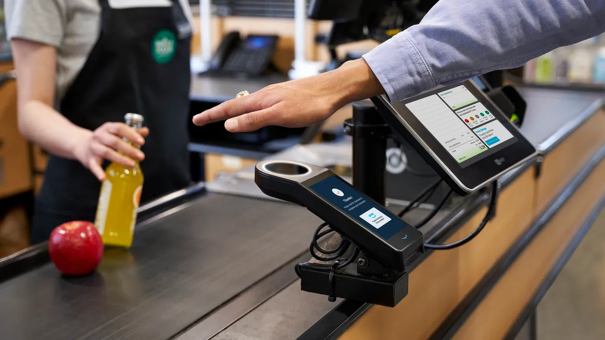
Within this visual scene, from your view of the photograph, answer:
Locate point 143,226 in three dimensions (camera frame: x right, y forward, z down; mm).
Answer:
(-356, 1425, 128)

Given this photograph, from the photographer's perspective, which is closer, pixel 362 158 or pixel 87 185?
pixel 362 158

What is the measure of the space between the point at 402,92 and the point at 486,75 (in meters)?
1.04

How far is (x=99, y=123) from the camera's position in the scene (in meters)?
1.71

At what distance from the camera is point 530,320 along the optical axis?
184cm

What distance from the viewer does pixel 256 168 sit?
3.05 feet

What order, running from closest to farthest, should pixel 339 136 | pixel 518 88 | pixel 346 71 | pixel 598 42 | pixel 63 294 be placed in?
pixel 346 71 < pixel 63 294 < pixel 339 136 < pixel 518 88 < pixel 598 42

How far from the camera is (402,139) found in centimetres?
106

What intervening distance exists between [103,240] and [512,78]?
2340 millimetres

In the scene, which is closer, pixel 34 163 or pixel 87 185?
pixel 87 185

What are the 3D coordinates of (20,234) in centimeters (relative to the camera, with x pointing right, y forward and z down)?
(-171, 387, 39)

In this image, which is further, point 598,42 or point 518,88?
point 598,42

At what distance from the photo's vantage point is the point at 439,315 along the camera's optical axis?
4.33 ft

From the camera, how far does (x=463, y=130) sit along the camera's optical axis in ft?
3.52

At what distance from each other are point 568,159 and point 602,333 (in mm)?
682

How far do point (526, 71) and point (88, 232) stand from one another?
10.8ft

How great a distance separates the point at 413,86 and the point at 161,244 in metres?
0.69

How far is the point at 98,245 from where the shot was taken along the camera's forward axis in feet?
3.76

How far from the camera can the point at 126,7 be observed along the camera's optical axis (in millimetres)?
1722

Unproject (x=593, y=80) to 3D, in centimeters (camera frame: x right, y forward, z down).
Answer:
(172, 377, -53)

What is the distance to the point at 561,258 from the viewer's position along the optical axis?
87.5 inches

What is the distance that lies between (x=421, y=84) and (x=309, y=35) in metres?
3.54

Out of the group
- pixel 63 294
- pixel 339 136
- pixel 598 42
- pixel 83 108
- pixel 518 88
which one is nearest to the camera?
pixel 63 294
